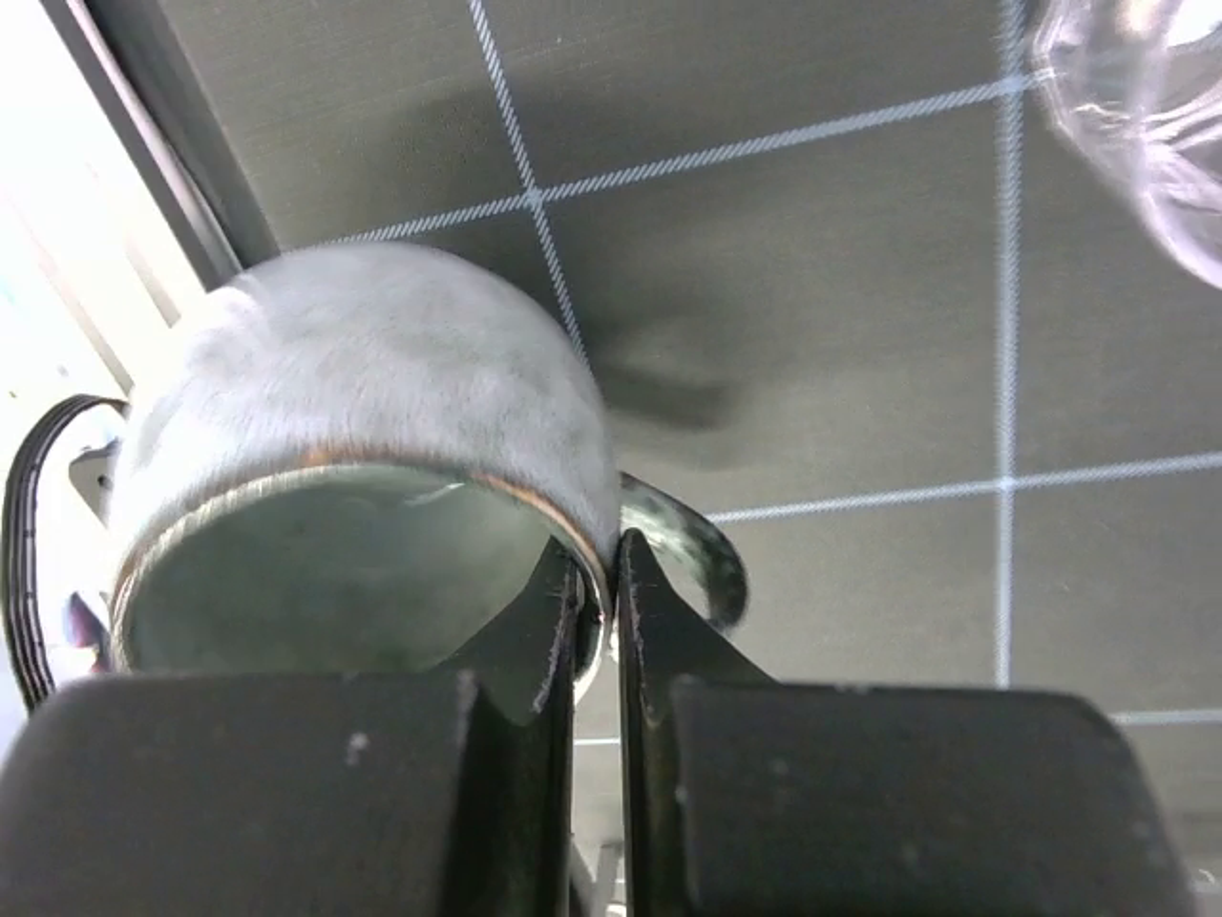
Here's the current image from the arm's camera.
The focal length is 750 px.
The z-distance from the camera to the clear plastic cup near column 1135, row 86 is 0.155 m.
